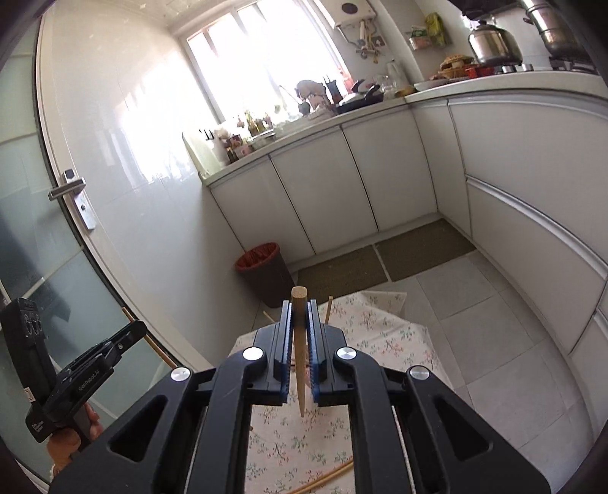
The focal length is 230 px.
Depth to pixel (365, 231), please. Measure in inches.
53.0 in
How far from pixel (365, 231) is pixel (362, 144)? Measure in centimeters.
50.5 cm
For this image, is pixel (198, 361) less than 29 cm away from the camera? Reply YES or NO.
NO
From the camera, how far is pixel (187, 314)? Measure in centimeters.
81.9 cm
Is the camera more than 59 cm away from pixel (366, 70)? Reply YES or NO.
YES
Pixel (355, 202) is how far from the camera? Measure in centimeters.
125.7 cm
